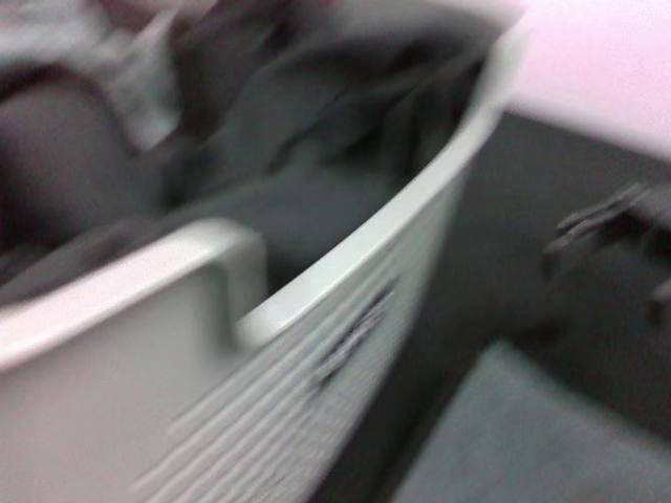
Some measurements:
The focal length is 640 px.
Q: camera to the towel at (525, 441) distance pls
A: Roughly 364 mm
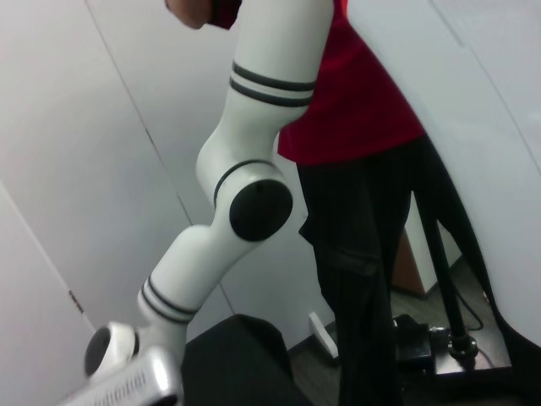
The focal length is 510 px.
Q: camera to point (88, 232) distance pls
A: Roughly 1282 mm
